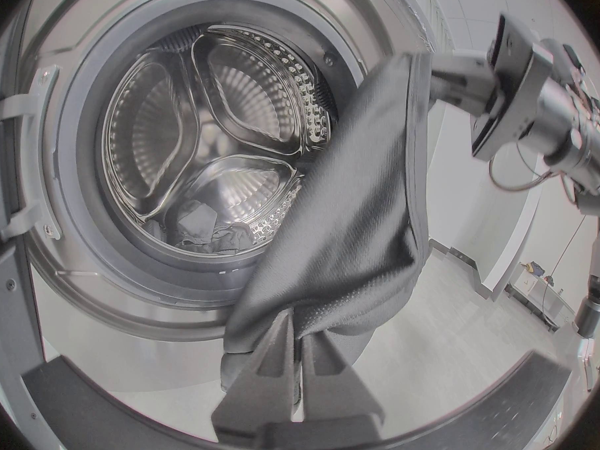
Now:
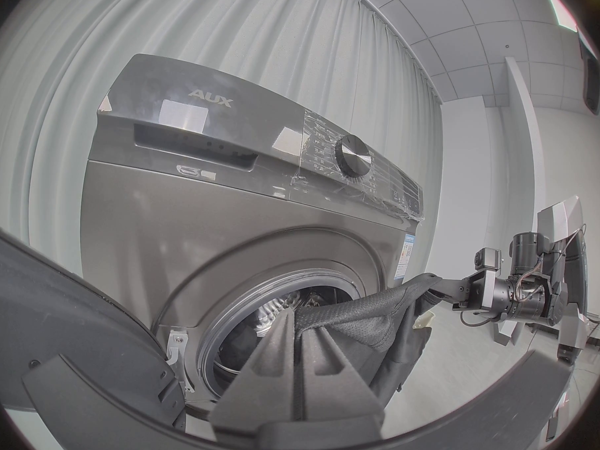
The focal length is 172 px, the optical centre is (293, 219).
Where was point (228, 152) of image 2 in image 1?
out of view
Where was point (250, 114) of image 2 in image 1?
out of view
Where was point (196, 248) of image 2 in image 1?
out of view
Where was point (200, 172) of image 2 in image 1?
out of view
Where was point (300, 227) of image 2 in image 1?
out of view
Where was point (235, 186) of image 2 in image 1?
out of view
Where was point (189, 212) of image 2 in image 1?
out of view
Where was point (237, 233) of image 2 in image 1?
out of view
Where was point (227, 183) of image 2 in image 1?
out of view
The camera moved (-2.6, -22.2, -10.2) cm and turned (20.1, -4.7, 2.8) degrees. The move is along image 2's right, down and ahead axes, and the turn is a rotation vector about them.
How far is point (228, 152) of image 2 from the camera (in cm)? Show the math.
Same point in image 1: out of view, so can't triangulate
Depth ≈ 14.8 cm
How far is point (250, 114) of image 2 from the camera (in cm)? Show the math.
Same point in image 1: out of view, so can't triangulate
Depth ≈ 14.9 cm
